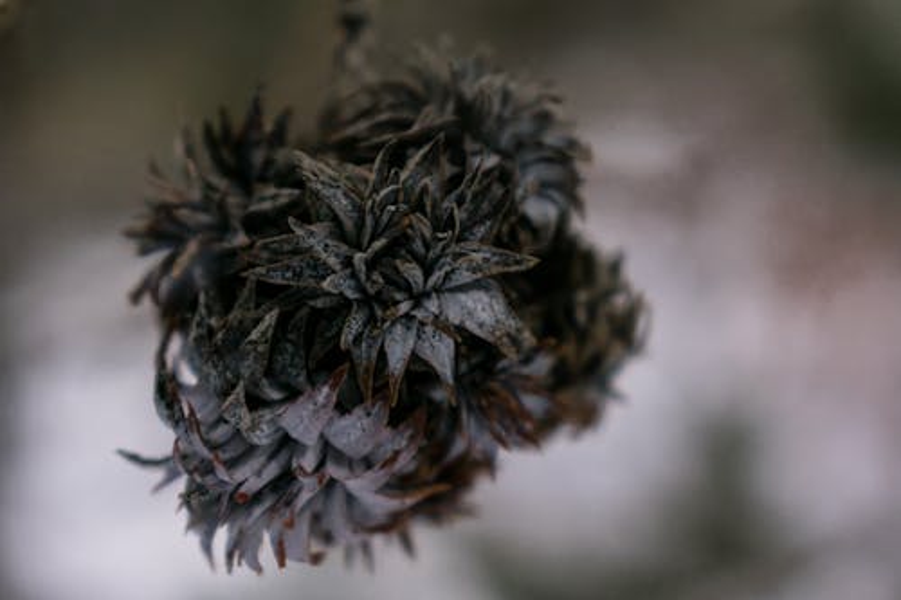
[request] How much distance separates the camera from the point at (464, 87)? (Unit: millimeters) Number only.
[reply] 153
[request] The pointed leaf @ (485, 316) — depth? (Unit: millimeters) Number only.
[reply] 134
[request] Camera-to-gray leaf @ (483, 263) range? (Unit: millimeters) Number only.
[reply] 133
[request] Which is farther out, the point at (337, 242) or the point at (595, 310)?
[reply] point at (595, 310)
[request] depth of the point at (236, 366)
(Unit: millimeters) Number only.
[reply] 139
